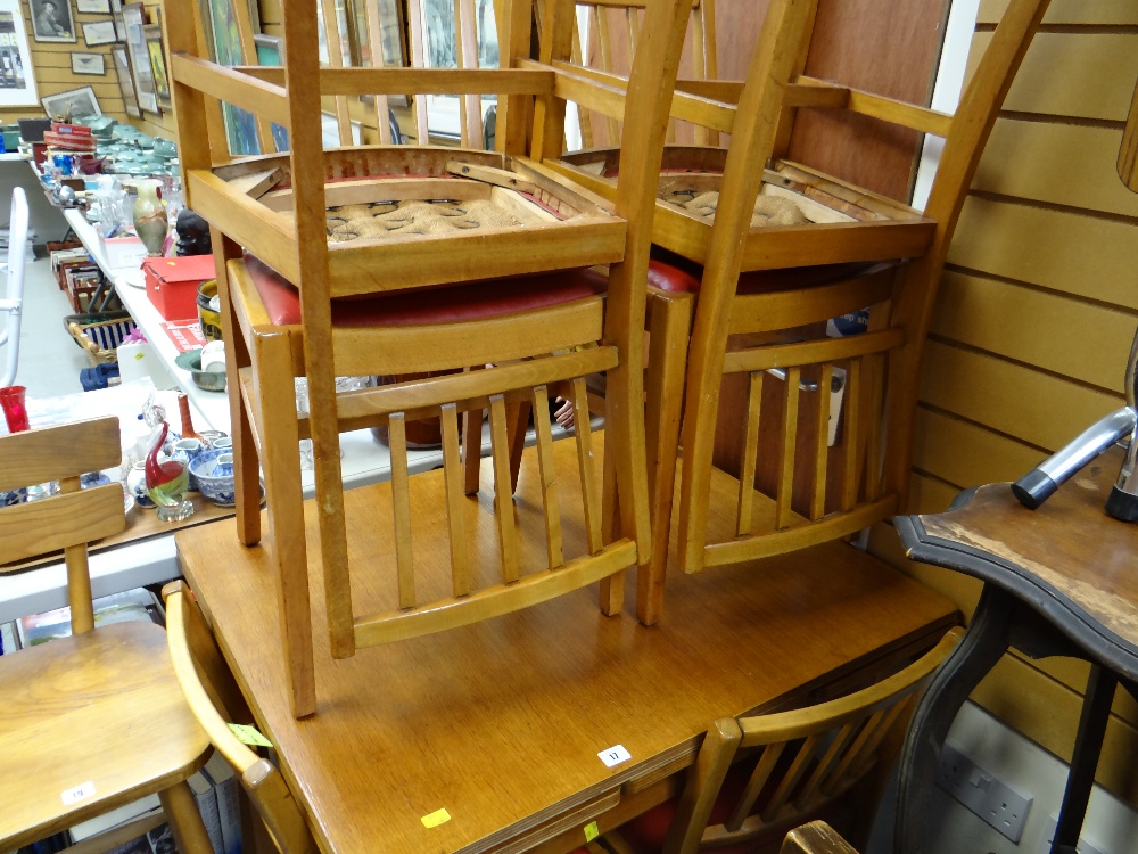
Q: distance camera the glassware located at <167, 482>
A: Approx. 1.84 m.
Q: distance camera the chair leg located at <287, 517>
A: Approx. 1.30 m.
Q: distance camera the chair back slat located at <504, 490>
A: Approx. 1.40 m.
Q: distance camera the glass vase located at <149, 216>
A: Approx. 3.30 m.
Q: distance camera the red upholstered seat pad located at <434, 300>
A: Approx. 1.36 m.
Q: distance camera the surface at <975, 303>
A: Approx. 1.62 m.
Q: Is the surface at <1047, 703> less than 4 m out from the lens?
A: Yes.
